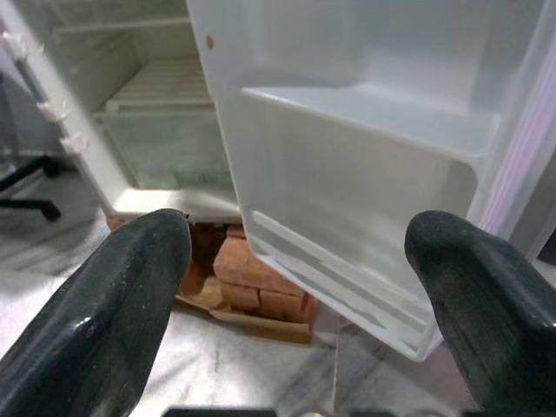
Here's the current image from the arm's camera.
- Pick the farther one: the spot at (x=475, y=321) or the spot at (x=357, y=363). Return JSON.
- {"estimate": "spot at (x=357, y=363)"}
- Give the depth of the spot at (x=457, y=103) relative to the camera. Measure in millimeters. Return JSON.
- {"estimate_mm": 330}
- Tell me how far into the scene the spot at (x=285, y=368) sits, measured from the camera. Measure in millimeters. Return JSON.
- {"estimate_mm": 804}
